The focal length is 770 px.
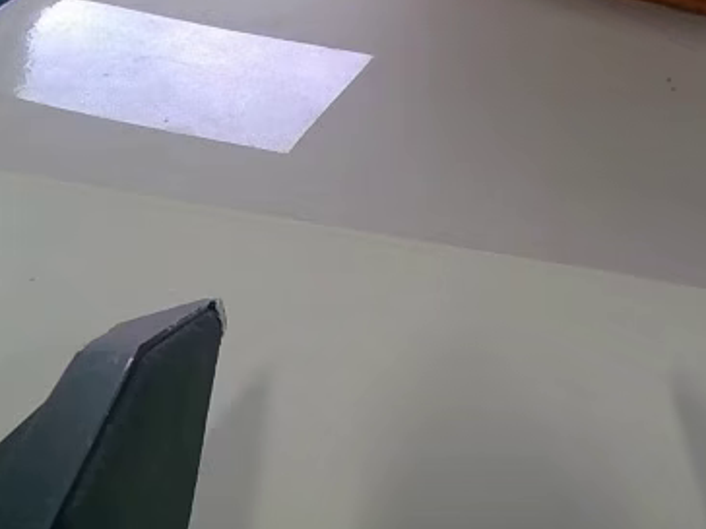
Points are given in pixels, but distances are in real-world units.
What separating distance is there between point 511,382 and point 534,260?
36 mm

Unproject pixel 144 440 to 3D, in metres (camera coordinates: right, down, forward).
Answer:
(-0.020, 0.017, 0.075)

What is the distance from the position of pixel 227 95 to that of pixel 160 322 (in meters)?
0.13

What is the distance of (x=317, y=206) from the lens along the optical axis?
17.6 cm

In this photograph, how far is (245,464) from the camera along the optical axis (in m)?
0.12

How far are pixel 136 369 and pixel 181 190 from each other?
106 mm

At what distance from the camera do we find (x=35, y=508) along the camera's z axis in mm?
62

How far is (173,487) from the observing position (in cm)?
8.3

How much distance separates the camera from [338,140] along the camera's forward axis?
7.75 inches

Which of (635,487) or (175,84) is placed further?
(175,84)

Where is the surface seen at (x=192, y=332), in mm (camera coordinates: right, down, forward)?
(-19, 8, 92)

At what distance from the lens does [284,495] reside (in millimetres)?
121

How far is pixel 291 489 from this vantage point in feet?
0.40

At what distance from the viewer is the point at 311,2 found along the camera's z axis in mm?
256

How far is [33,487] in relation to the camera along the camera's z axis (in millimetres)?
64

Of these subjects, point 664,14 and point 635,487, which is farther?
point 664,14

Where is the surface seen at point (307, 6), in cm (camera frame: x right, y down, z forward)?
(-1.4, -8.4, 25.3)

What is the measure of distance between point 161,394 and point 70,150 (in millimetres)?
123

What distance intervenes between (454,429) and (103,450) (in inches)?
2.87

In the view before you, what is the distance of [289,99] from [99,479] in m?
0.16
